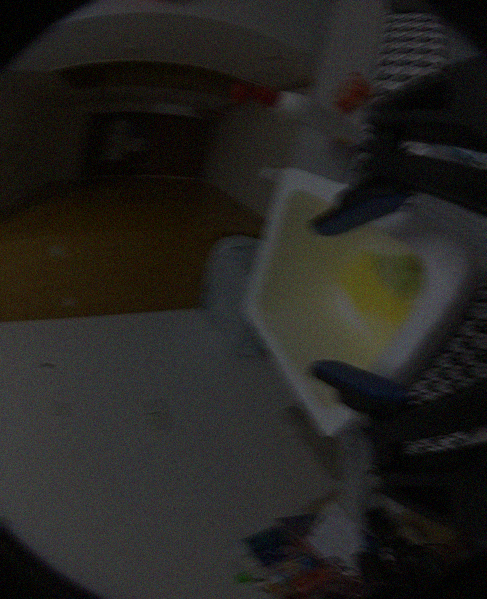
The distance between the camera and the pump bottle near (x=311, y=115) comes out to 8.3 in.
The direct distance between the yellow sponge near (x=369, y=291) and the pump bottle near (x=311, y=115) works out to 9.0 in.
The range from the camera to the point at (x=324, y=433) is 6.5 in.
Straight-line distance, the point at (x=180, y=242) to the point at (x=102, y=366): 33.6 in.
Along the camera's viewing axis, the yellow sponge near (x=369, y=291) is 9.3 in out.
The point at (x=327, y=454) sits 36.5 in from the camera.
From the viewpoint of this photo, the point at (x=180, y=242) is 50.7 in away.
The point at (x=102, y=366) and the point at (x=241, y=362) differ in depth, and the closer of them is the point at (x=102, y=366).
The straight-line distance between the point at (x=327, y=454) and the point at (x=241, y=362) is 28.6 in.
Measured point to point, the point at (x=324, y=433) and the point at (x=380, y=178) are 7.4 in apart.
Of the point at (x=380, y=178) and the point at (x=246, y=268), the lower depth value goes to the point at (x=380, y=178).
